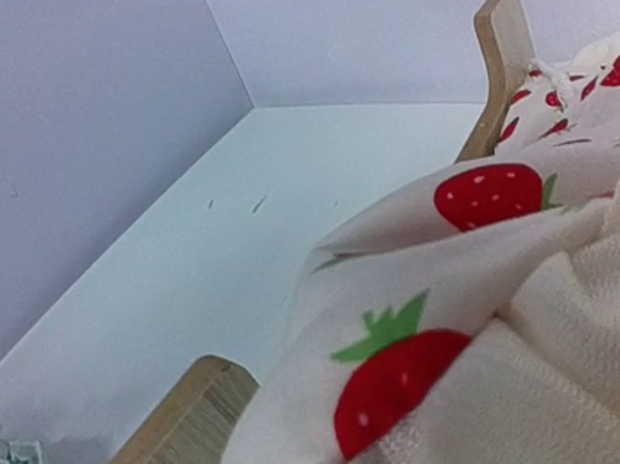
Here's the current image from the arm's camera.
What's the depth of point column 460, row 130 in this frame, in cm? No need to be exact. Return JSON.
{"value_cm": 46}
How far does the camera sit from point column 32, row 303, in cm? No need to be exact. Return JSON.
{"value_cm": 48}
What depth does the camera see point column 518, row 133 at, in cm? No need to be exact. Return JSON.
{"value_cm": 24}
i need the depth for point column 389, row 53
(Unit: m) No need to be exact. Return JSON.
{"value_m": 0.53}
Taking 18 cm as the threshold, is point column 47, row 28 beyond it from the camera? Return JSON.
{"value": true}
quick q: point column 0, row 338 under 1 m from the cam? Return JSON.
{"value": true}
